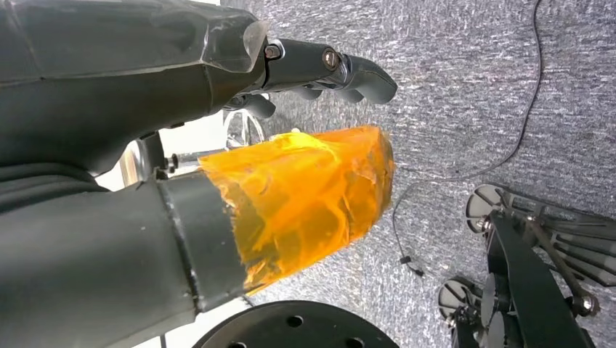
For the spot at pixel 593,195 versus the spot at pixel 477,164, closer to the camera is the spot at pixel 593,195.
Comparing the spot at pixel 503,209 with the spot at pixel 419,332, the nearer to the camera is the spot at pixel 503,209.
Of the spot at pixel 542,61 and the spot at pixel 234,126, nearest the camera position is the spot at pixel 542,61.
